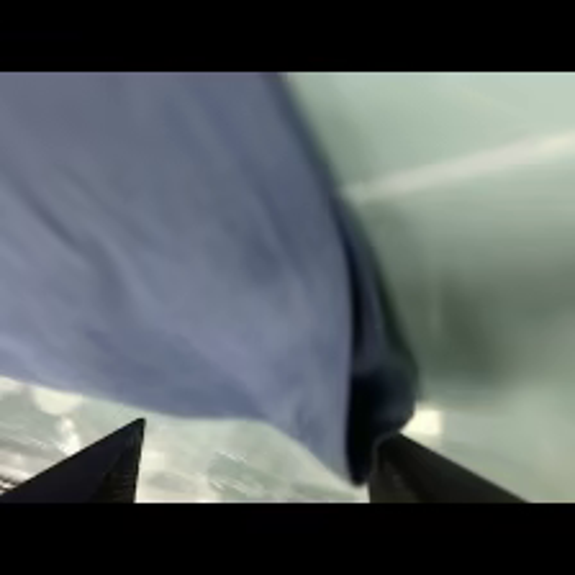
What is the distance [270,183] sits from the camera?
0.450 ft

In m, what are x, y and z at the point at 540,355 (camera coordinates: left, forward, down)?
(-0.067, 0.137, 0.008)

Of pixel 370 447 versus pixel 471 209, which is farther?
pixel 370 447

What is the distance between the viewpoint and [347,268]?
14.6cm

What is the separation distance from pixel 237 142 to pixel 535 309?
0.075 metres

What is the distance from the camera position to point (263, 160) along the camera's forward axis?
0.133 metres

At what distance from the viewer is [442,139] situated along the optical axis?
11.2 cm

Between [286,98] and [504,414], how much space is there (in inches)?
3.91

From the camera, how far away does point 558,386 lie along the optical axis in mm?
141

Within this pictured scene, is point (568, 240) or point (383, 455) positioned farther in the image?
point (383, 455)

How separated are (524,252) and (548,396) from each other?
0.044 meters

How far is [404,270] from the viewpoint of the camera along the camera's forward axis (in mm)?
139

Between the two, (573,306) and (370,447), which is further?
(370,447)

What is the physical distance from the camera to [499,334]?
13.8cm

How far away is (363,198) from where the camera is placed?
0.428 feet

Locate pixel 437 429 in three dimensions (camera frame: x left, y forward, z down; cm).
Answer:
(-5.6, 17.5, 3.3)

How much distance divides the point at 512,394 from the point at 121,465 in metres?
0.107

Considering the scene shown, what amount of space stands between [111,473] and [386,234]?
94 millimetres

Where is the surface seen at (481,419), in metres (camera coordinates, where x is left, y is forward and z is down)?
(-0.064, 0.162, 0.028)

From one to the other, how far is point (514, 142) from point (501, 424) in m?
0.083

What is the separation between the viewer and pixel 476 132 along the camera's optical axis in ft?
0.354
